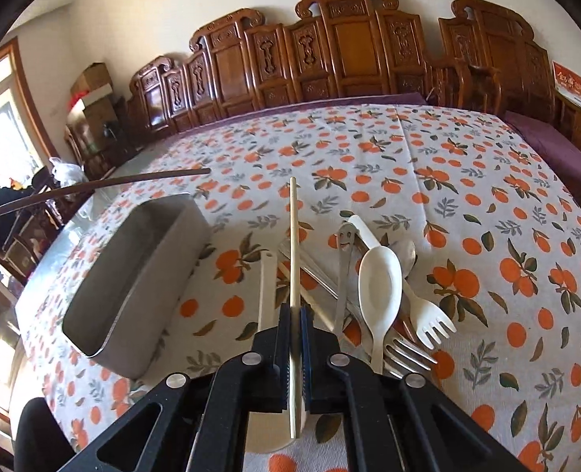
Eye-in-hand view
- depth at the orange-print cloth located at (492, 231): 18.2 centimetres
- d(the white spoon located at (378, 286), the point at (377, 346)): 4.4 centimetres
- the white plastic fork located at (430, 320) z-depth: 14.1 centimetres
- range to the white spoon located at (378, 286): 16.4 centimetres
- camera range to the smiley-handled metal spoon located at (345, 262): 20.5 centimetres
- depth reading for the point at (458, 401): 9.9 centimetres
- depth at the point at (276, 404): 6.4 centimetres
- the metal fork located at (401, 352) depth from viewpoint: 13.6 centimetres
